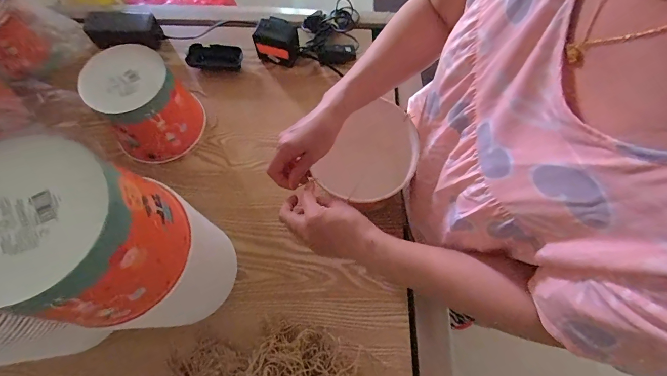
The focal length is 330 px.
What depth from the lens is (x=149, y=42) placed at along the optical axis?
0.69m

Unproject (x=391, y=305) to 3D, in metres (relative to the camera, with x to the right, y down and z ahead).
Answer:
(0.092, 0.187, 0.530)

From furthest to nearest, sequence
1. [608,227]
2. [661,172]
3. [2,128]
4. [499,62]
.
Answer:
[2,128] → [499,62] → [608,227] → [661,172]

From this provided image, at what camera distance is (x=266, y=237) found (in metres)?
0.56

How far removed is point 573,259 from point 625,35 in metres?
0.15

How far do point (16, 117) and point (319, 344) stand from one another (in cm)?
59.7

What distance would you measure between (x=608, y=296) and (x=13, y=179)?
436 millimetres

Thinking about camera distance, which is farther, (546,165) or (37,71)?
(37,71)

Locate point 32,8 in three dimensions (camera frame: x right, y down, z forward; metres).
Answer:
(-0.533, -0.317, 0.590)

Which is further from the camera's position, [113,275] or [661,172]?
[113,275]

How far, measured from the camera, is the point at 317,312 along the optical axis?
0.52 m

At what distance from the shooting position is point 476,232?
341 mm

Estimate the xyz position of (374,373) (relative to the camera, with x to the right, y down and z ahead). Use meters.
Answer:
(0.060, 0.271, 0.487)

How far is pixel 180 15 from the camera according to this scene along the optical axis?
730 millimetres

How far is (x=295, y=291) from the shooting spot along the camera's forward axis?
530 mm

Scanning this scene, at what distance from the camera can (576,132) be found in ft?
0.74

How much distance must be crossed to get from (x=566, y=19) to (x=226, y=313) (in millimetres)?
531

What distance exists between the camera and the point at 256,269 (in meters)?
0.54

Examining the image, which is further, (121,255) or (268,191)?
(268,191)

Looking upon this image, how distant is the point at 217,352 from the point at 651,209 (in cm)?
49.5

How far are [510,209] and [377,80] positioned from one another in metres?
0.24

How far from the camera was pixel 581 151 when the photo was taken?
0.22m

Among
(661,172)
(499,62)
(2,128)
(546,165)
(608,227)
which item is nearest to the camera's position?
(661,172)
